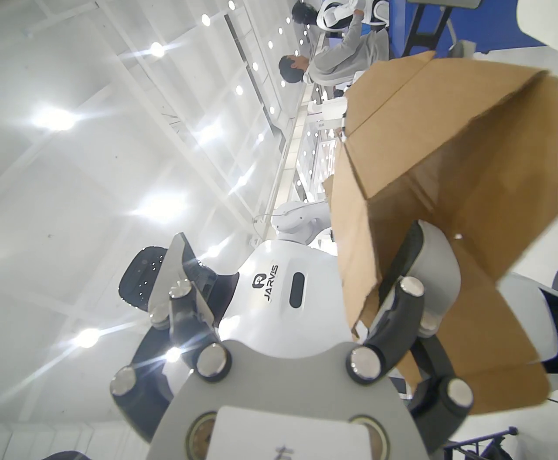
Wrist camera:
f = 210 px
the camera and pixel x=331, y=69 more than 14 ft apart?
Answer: No.
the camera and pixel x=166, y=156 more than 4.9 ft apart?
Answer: Yes.
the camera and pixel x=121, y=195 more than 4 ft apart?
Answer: Yes.
